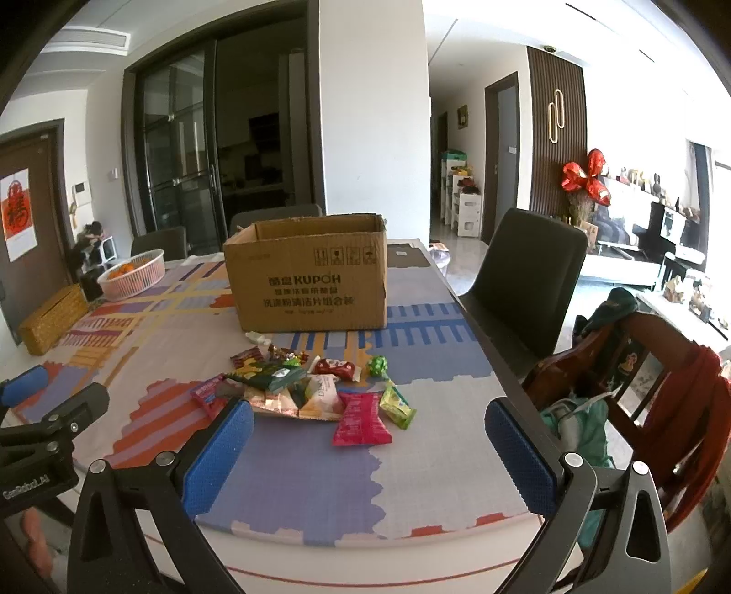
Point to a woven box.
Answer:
(53, 318)

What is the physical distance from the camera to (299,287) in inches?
14.97

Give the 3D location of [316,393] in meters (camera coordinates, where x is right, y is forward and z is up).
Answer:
(-0.054, 0.279, -0.081)

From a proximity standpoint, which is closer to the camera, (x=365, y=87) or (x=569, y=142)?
(x=365, y=87)

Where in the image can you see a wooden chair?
(640,366)

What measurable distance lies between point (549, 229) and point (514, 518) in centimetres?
73.2

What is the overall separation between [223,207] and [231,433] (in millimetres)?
1934

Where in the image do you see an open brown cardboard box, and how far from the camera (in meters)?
(311,279), 0.375 meters

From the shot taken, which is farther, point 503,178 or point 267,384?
point 503,178

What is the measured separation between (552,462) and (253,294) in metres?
0.400

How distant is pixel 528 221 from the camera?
0.727 metres

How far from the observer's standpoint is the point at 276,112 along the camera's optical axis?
1417mm

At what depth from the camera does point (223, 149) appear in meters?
1.521

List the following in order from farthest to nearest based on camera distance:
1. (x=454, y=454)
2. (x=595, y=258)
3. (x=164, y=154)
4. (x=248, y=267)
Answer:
(x=595, y=258)
(x=164, y=154)
(x=248, y=267)
(x=454, y=454)

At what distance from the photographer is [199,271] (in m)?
0.719

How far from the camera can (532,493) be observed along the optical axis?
6.1 cm

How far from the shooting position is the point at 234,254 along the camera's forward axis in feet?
1.155

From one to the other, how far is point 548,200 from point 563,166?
1.281 ft

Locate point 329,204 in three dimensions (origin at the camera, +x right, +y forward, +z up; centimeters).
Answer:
(-22.8, 149.6, 61.8)

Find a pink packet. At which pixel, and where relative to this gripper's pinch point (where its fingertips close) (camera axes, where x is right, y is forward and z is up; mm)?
[361,418], offset (-9, 122, -61)

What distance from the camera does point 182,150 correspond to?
135.7 centimetres
